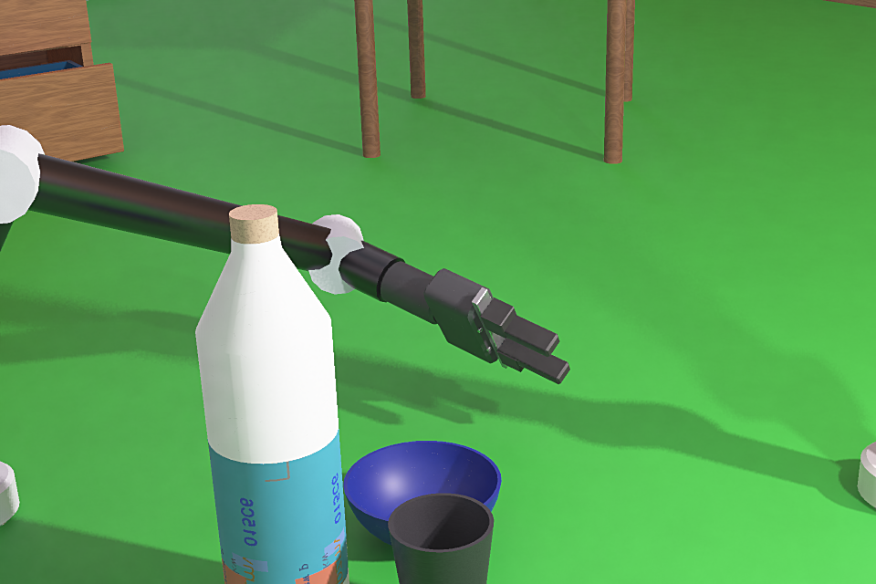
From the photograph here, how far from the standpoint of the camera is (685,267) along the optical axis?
1500 mm

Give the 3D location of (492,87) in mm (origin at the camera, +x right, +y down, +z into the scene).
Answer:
(103, -390, 2372)

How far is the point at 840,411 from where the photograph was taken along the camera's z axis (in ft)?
3.805

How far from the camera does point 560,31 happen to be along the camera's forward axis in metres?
2.844

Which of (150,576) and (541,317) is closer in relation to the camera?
(150,576)

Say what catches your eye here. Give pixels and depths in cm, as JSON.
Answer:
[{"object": "bottle", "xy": [271, 415], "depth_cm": 78.9}]

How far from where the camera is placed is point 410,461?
40.87 inches

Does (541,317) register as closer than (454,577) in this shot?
No

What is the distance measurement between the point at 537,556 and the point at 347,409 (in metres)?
0.298

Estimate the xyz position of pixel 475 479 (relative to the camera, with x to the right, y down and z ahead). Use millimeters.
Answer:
(31, 153, 1019)

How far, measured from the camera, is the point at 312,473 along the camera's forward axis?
32.15 inches

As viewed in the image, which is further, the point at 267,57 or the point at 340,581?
the point at 267,57

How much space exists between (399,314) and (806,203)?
2.103 feet

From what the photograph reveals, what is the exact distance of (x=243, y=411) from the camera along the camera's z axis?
788 mm

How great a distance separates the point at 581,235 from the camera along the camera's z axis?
161.2 cm

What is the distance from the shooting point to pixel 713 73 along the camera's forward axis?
7.939 feet

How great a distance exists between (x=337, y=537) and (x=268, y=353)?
0.518 ft

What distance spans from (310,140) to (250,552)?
130.7cm
